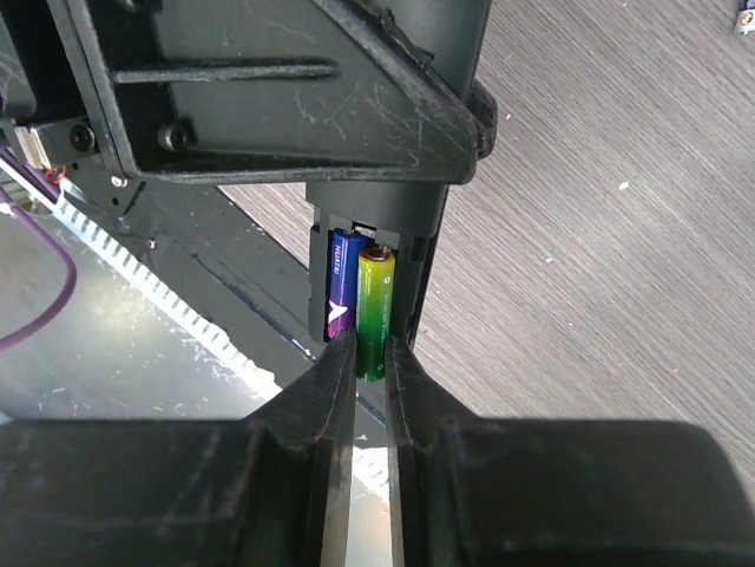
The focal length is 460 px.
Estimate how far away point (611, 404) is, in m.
0.332
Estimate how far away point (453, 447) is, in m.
0.037
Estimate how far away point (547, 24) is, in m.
0.251
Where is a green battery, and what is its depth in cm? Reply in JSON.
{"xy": [375, 260], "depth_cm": 12.6}
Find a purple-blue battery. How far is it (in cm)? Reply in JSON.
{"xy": [347, 247], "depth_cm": 13.0}
